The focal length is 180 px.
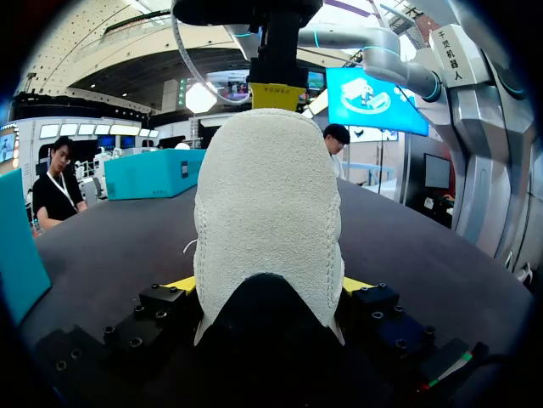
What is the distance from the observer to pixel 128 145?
4.271m

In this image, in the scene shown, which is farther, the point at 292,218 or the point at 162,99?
the point at 162,99

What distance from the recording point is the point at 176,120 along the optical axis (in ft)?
15.941

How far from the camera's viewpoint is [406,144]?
1349mm

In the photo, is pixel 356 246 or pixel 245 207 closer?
pixel 245 207

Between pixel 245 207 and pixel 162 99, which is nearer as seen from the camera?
pixel 245 207

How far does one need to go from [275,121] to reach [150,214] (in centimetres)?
36.4

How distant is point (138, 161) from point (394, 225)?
655 mm

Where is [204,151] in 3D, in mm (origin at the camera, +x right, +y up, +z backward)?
(-285, 246, -721)

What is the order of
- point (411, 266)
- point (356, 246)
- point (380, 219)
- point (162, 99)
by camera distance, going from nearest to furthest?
point (411, 266) < point (356, 246) < point (380, 219) < point (162, 99)

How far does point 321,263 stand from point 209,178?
56 mm

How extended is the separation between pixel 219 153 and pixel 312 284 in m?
0.064

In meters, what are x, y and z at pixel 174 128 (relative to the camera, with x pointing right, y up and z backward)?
(-3.182, 2.634, -4.934)

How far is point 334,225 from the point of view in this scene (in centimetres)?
7.0

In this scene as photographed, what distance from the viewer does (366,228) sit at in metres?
0.265

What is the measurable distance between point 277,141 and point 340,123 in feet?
5.720

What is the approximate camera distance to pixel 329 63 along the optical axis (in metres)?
3.910

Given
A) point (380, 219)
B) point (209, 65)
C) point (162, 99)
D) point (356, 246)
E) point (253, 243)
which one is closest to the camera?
point (253, 243)

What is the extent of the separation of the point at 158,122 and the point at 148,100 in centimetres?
98.9

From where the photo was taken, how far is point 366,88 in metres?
1.246

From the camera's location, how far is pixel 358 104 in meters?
1.343

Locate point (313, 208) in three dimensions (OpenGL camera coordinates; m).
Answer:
(0.017, 0.000, -0.068)

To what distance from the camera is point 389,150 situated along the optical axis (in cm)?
270.8
